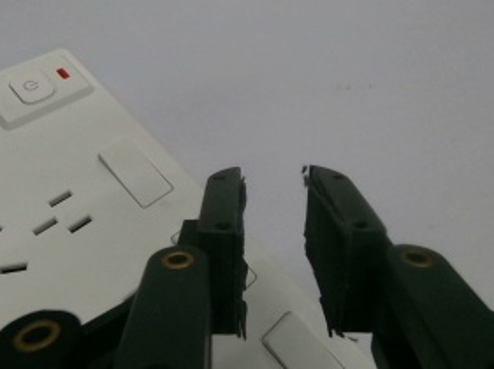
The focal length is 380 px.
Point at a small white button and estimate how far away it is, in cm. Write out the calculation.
Position in the image: (32, 86)
Edges: (16, 94), (46, 79)
Span in pixels = √((46 - 16)² + (94 - 79)²) = 34 px
Real span ≈ 1.3 cm
Distance = focal length · real span / span in pixels = 380 · 1.3 / 34 = 14.5 cm
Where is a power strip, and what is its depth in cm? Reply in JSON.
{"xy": [37, 194], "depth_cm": 13.1}
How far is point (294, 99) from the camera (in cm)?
21.3
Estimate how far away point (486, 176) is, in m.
0.203
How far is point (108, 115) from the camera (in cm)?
15.5
